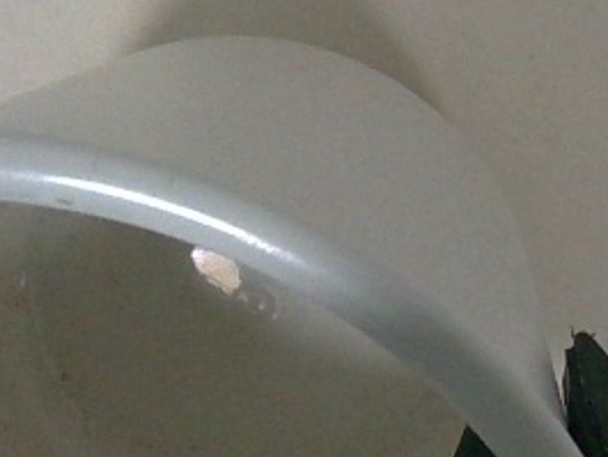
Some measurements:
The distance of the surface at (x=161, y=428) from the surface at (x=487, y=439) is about 3.4 inches.
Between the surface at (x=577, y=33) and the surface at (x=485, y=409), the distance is 3.4 inches.
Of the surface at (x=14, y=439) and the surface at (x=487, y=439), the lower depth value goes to the surface at (x=487, y=439).
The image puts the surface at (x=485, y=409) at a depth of 2.6 inches.
